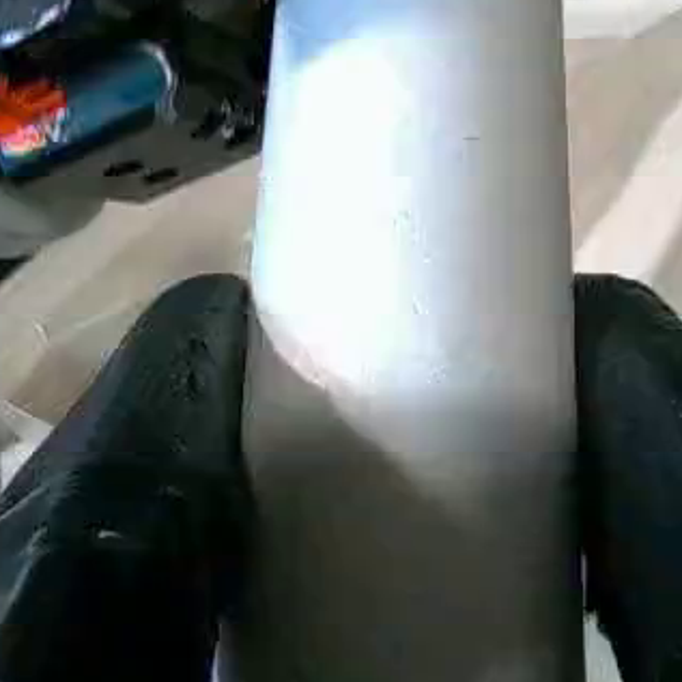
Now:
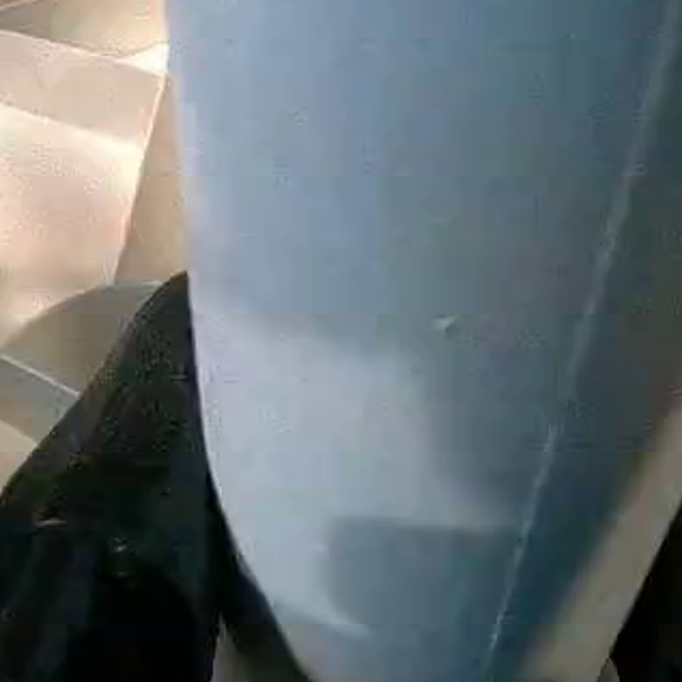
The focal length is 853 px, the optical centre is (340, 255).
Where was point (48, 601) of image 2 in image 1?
on the gripper
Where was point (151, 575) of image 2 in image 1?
on the gripper
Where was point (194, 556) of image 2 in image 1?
on the gripper
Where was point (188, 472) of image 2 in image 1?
on the gripper
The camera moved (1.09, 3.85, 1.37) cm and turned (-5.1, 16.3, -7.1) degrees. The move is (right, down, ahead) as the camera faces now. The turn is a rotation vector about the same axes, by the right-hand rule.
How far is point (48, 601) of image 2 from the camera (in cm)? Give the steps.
Match in image 1: it moves with the camera, so can't triangulate
Estimated depth ≈ 5.7 cm
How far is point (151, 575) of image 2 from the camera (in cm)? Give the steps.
Match in image 1: it moves with the camera, so can't triangulate
Estimated depth ≈ 6.3 cm
